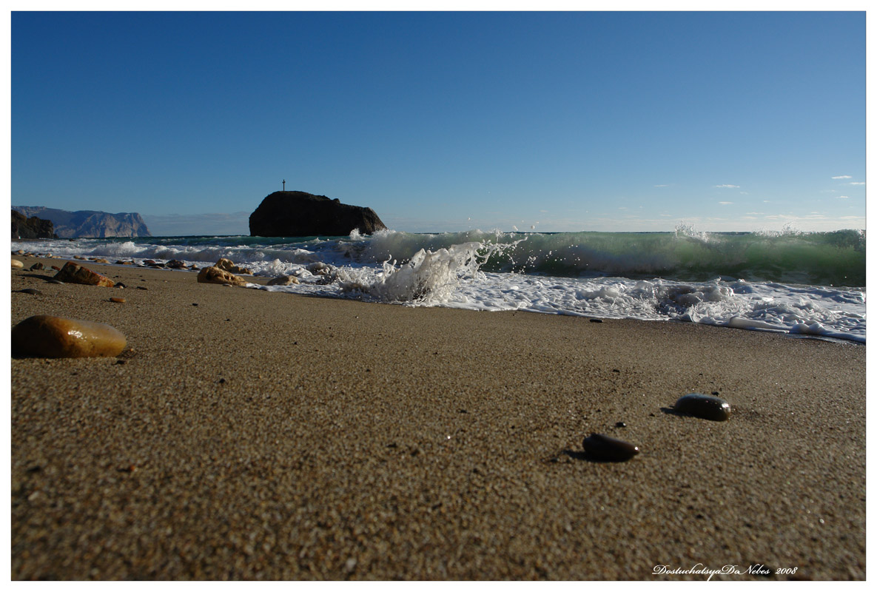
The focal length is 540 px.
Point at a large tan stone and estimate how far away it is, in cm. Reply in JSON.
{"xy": [65, 339], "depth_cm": 48.3}
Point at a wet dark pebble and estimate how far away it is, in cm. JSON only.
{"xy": [608, 448], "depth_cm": 38.7}
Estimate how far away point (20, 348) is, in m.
0.476
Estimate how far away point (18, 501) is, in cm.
28.9
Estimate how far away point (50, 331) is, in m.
0.480
